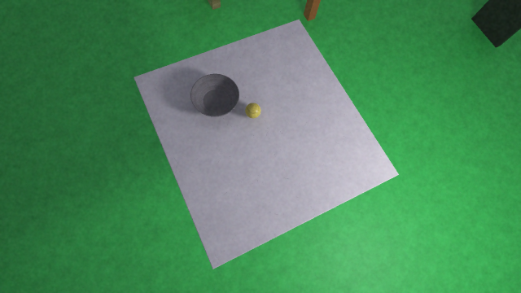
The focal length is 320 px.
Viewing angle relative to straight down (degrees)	21
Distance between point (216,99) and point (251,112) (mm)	157
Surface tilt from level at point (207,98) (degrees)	1
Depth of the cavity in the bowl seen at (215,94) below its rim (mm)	46
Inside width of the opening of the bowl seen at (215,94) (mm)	170
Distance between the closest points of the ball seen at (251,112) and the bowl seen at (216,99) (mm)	34
